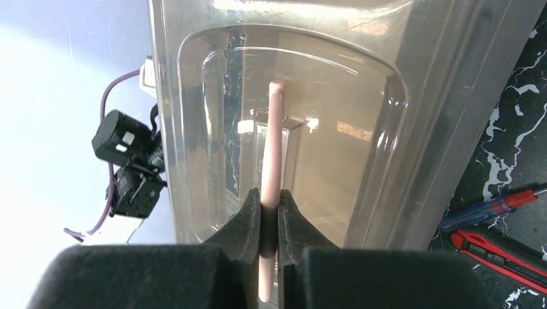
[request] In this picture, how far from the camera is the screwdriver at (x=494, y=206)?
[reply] 28.7 centimetres, roughly.
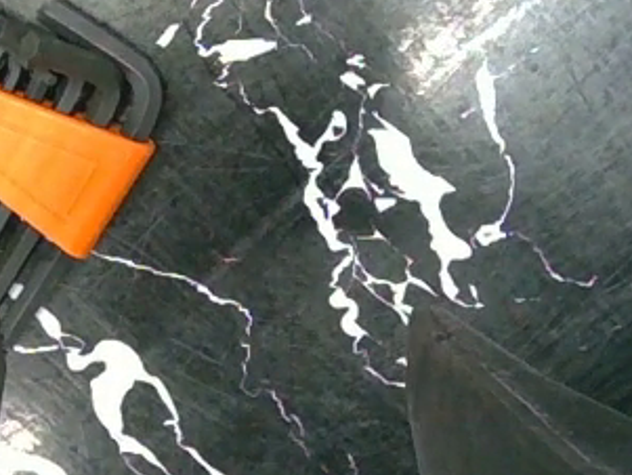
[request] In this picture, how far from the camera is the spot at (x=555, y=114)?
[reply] 20.8 centimetres, roughly.
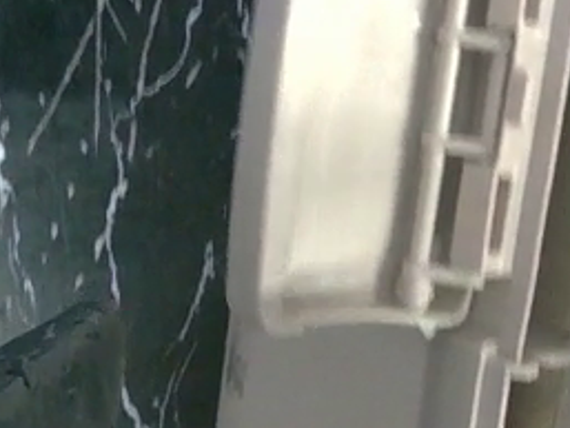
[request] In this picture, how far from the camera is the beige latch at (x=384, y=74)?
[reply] 16.0 centimetres, roughly.
